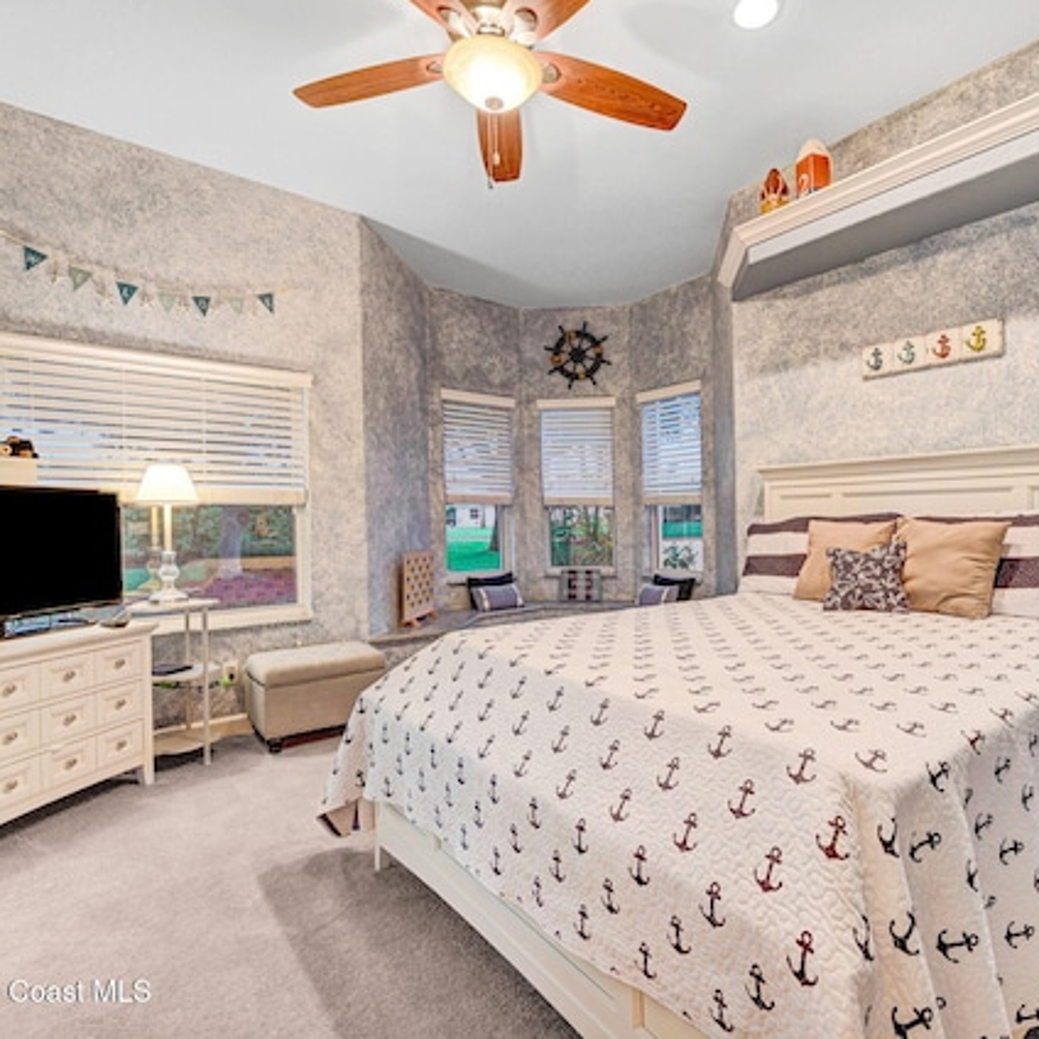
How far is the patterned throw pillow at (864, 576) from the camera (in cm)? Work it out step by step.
Endpoints: (822, 603), (907, 603)
True size ≈ 32.3 cm
Size in pixels = 907 - 822 = 85 px
Focal length ≈ 650 px
Depth = focal length × true size / size in pixels = 650 × 32.3 / 85 = 247.0 cm
